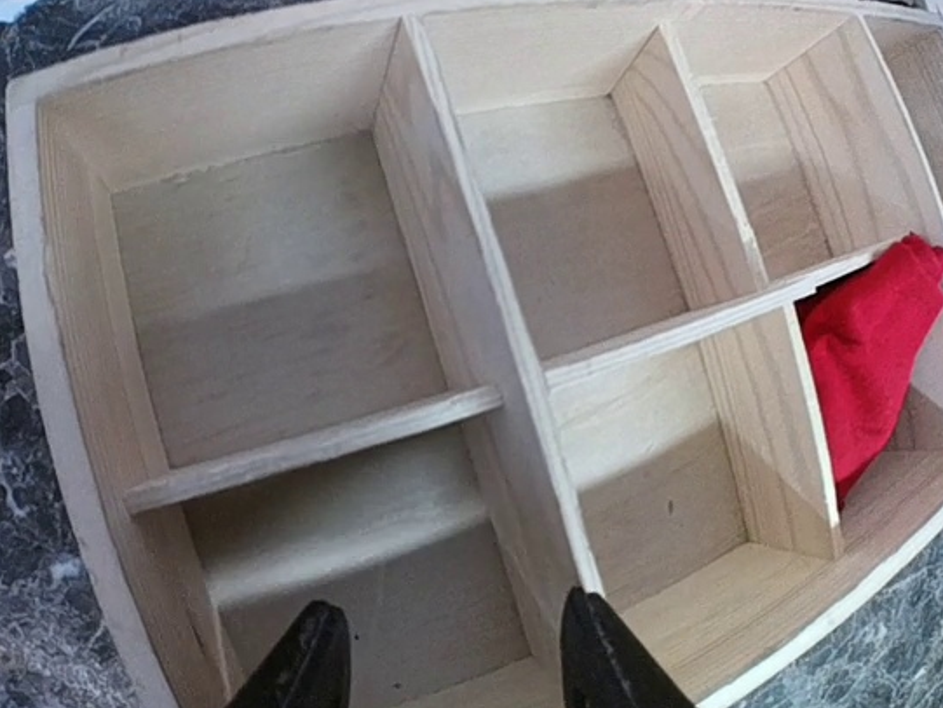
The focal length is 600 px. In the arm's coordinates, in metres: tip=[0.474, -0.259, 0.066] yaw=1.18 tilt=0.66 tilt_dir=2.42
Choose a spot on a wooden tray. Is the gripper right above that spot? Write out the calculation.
Wooden tray: at (412, 283)
Going straight down, the gripper lands at: (404, 562)
Offset right in the picture: about 0.002 m
Offset up in the picture: about 0.068 m
Picture right, in the arm's axes = (cos(yaw), sin(yaw)) = (cos(1.18), sin(1.18)) = (0.381, 0.925)
Picture up, in the arm's axes = (-sin(yaw), cos(yaw)) = (-0.925, 0.381)
Move = offset right * picture right + offset up * picture up = 0.002 * (0.381, 0.925) + 0.068 * (-0.925, 0.381) = (-0.062, 0.028) m
New position = tip + move = (0.474, -0.259) + (-0.062, 0.028) = (0.412, -0.231) m
Distance to move = sqrt((-0.062)^2 + 0.028^2) = 0.068 m
Lined up (within 0.02 m)? 0.068 >= 0.02, so no
